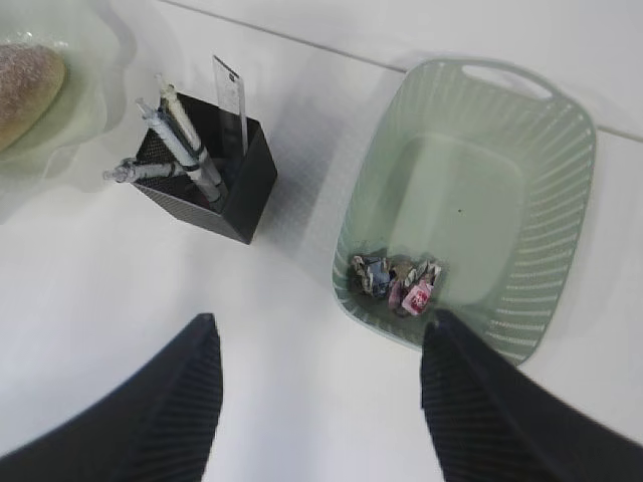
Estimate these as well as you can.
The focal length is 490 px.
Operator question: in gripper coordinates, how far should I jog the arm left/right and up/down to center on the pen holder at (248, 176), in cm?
4.6 cm to the left and 4.4 cm down.
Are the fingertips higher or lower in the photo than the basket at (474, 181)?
Lower.
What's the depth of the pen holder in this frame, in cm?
Approx. 35.7 cm.
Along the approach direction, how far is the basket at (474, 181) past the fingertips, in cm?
Approx. 31.1 cm.
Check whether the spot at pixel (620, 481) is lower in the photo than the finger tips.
Yes.
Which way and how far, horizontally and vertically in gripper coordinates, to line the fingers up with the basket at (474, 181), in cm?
14.4 cm to the right and 7.5 cm down.
